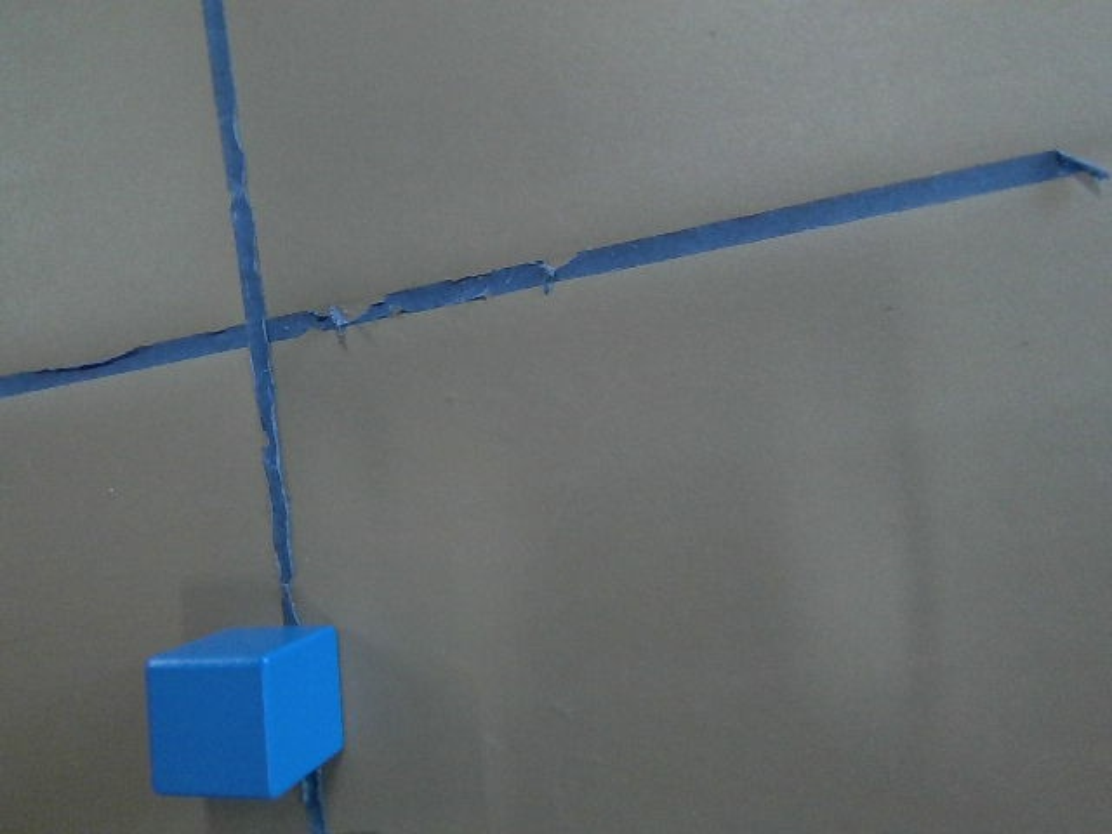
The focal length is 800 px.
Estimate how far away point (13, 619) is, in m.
0.36
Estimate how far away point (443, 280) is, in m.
0.32
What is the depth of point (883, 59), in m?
0.28
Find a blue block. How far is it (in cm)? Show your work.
Pixel: (245, 716)
Opposite edges: (148, 712), (341, 712)
Size in the image = 341 − 148 = 193 px
True size ≈ 6.9 cm
Distance from the camera = focal length × true size / size in the image = 800 × 6.9 / 193 = 28.6 cm
